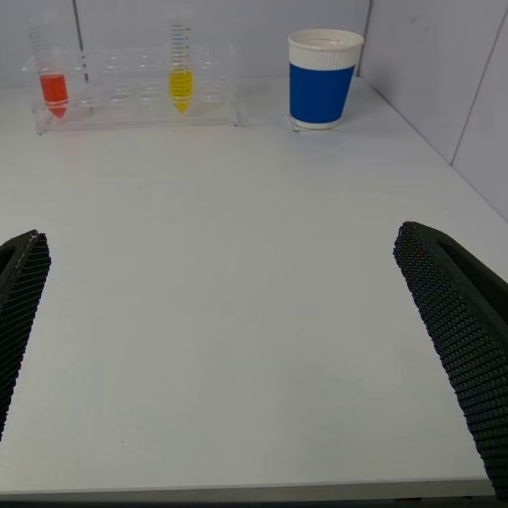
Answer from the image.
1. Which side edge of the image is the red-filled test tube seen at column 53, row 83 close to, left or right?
Left
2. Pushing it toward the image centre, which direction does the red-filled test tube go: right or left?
Right
